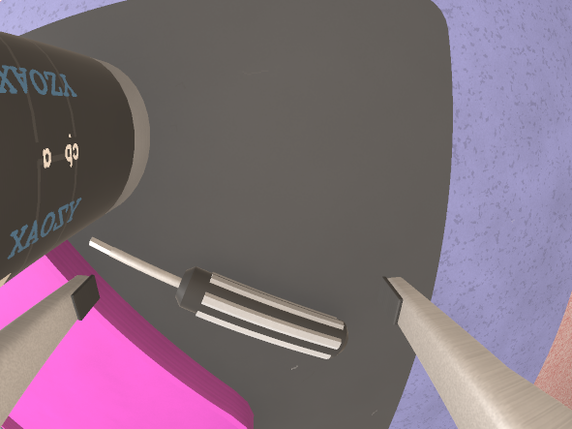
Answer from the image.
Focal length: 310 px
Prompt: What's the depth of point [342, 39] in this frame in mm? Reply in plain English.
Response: In this image, the depth of point [342, 39] is roughly 98 mm.

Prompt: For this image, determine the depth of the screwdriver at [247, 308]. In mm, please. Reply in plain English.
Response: The z-distance from the camera to the screwdriver at [247, 308] is 108 mm.

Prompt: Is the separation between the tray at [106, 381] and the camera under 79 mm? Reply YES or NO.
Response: NO

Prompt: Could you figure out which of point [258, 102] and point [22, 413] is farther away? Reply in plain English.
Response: Of the two, point [258, 102] and point [22, 413], the farther is point [22, 413].

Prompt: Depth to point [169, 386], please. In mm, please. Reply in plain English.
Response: Point [169, 386] appears at a camera distance of 137 mm.

